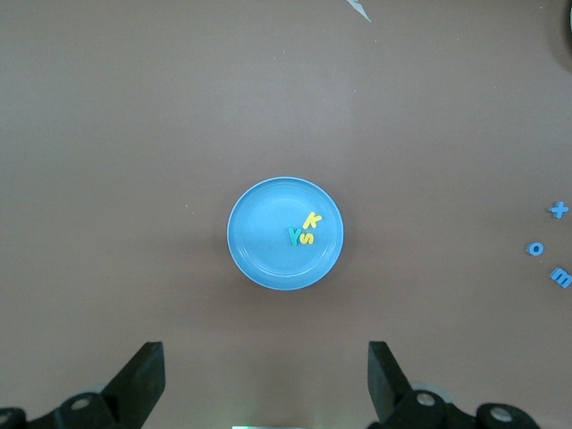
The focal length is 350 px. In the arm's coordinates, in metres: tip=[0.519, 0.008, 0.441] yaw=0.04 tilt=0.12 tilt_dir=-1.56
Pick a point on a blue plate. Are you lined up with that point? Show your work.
Blue plate: pixel (284, 231)
Going straight down, the gripper lands at: (283, 202)
Error right in the image ~ 0.001 m
Error up in the image ~ -0.053 m
Image right, in the arm's axes = (cos(yaw), sin(yaw)) = (cos(0.04), sin(0.04)) = (0.999, 0.040)
Image up, in the arm's axes = (-sin(yaw), cos(yaw)) = (-0.040, 0.999)
Move = error right * image right + error up * image up = 0.001 * (0.999, 0.040) + (-0.053) * (-0.040, 0.999) = (0.003, -0.053) m
New position = tip + move = (0.519, 0.008) + (0.003, -0.053) = (0.522, -0.045) m
Length of the move = sqrt(0.003**2 + (-0.053)**2) = 0.053 m
Lined up (within 0.02 m)? 0.053 >= 0.02, so no
